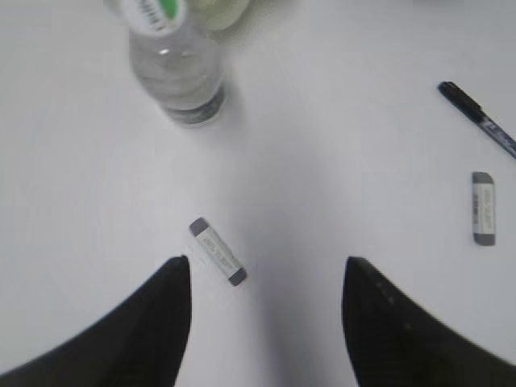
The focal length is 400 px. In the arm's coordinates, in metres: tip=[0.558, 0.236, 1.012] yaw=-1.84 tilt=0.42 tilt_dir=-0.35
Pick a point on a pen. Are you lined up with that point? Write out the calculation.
Pen: pixel (479, 119)
Where the gripper would land: (252, 228)
Error right in the image ~ 0.204 m
Error up in the image ~ 0.101 m
Image right, in the arm's axes = (cos(yaw), sin(yaw)) = (cos(-1.84), sin(-1.84)) = (-0.266, -0.964)
Image up, in the arm's axes = (-sin(yaw), cos(yaw)) = (0.964, -0.266)
Move = error right * image right + error up * image up = 0.204 * (-0.266, -0.964) + 0.101 * (0.964, -0.266) = (0.043, -0.224) m
New position = tip + move = (0.558, 0.236) + (0.043, -0.224) = (0.601, 0.012) m
Distance to move = sqrt(0.043**2 + (-0.224)**2) = 0.228 m
Lined up (within 0.02 m)? 0.228 >= 0.02, so no
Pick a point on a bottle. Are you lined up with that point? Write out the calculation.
Bottle: pixel (176, 64)
Where the gripper would land: (252, 228)
Error right in the image ~ -0.046 m
Error up in the image ~ 0.102 m
Image right, in the arm's axes = (cos(yaw), sin(yaw)) = (cos(-1.84), sin(-1.84)) = (-0.266, -0.964)
Image up, in the arm's axes = (-sin(yaw), cos(yaw)) = (0.964, -0.266)
Move = error right * image right + error up * image up = -0.046 * (-0.266, -0.964) + 0.102 * (0.964, -0.266) = (0.111, 0.017) m
New position = tip + move = (0.558, 0.236) + (0.111, 0.017) = (0.669, 0.253) m
Distance to move = sqrt(0.111**2 + 0.017**2) = 0.112 m
Lined up (within 0.02 m)? 0.112 >= 0.02, so no
